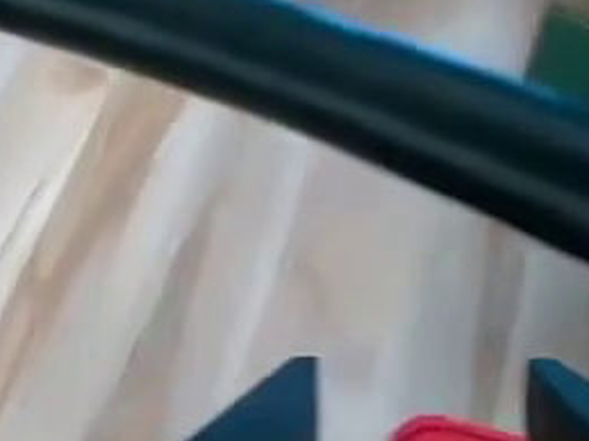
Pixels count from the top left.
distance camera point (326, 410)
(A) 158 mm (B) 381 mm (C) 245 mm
C
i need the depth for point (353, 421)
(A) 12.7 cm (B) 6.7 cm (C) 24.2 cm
C
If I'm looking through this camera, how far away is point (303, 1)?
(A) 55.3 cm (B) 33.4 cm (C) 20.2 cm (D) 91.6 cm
B
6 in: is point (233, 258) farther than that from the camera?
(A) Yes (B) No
A
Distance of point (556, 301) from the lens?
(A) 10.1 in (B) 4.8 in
A
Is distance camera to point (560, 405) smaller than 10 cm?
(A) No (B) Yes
B
